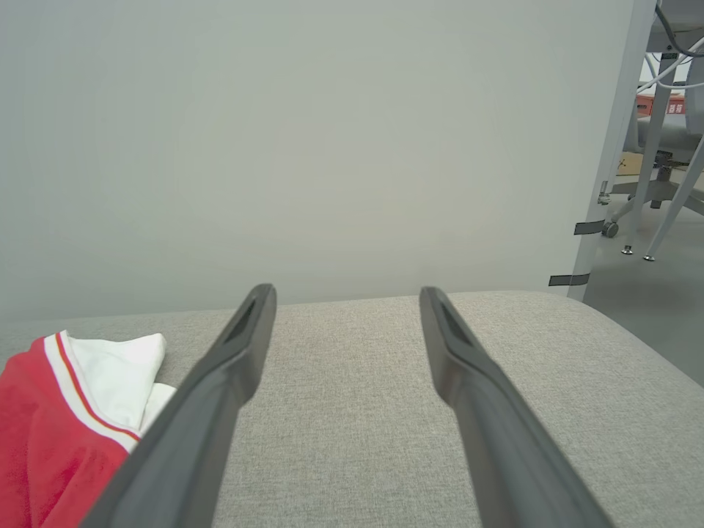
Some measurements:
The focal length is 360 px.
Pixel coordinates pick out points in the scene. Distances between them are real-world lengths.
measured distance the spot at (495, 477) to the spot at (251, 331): 59 millimetres
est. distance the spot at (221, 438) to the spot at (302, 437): 204 millimetres
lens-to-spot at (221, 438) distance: 69 millimetres
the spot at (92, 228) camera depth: 596 millimetres
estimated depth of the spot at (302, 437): 253 millimetres
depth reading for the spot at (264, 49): 474 millimetres
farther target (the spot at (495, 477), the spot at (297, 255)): the spot at (297, 255)
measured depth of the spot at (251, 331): 88 millimetres
